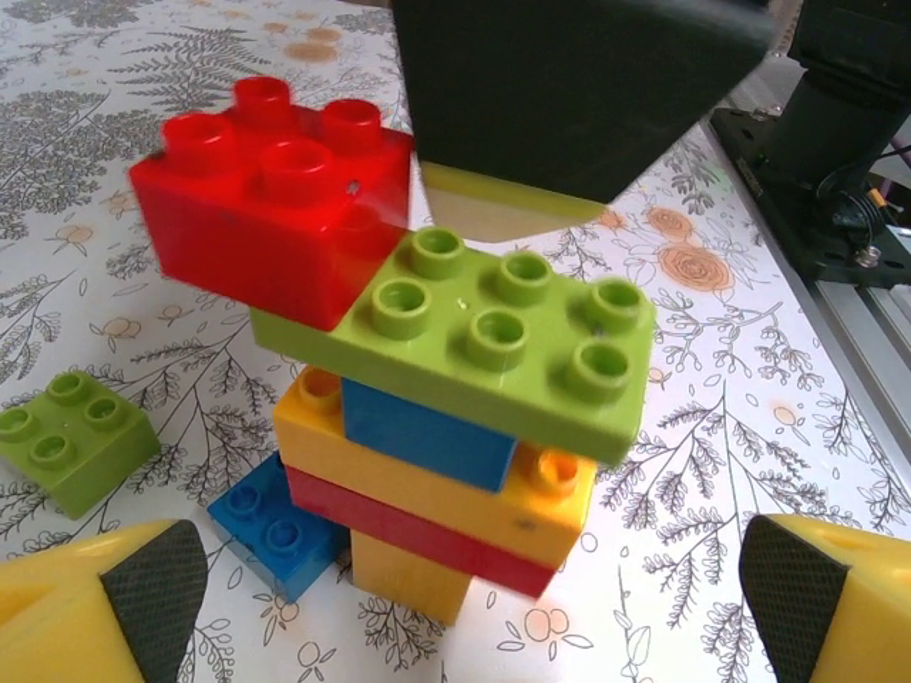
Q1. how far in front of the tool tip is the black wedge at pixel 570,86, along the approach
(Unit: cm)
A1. approx. 2.2 cm

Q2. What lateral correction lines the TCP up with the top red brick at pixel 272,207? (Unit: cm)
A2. left 2.7 cm

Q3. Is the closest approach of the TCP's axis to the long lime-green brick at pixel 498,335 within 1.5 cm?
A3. no

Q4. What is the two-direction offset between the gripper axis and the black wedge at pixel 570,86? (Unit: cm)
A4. right 1.5 cm, up 7.0 cm

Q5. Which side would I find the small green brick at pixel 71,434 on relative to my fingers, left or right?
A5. left

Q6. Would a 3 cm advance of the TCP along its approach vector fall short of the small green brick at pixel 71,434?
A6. yes

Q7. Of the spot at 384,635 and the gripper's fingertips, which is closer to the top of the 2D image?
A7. the gripper's fingertips

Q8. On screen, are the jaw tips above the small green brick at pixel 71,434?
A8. no

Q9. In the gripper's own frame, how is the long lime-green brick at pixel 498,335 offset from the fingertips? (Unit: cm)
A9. right 0.4 cm, up 3.6 cm, forward 0.7 cm

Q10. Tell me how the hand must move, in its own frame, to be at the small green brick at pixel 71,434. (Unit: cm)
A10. left 11.6 cm, down 2.3 cm, forward 6.3 cm

